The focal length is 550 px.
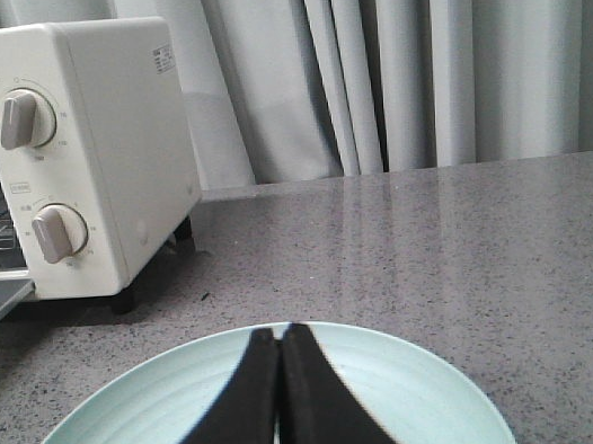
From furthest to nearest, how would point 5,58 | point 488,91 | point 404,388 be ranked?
1. point 488,91
2. point 5,58
3. point 404,388

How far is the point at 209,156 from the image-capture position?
2.272 feet

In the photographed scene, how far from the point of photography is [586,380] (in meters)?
0.279

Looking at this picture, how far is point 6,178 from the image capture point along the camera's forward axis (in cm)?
35.8

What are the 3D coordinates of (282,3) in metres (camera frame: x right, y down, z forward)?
(-0.017, -0.257, 0.652)

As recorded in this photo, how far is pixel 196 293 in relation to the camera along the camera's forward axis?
429 mm

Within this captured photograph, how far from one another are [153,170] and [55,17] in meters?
0.345

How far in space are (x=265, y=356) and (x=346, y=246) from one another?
1.263 ft

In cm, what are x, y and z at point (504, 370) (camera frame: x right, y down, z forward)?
(11.0, 7.8, 29.6)

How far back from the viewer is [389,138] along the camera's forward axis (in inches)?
27.06

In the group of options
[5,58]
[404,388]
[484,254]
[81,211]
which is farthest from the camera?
[484,254]

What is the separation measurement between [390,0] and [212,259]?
367 mm

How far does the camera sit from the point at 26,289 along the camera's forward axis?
38.1cm

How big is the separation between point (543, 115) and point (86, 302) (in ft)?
1.755

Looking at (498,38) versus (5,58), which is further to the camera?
(498,38)

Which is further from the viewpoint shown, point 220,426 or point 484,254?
point 484,254

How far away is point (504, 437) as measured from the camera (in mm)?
214

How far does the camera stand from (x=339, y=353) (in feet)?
0.979

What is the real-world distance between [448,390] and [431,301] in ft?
0.408

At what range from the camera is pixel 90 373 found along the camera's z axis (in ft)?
1.133

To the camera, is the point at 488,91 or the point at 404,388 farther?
the point at 488,91

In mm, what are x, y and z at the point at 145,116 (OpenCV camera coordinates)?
(-119, -84, 436)

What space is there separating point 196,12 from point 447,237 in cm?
39.9
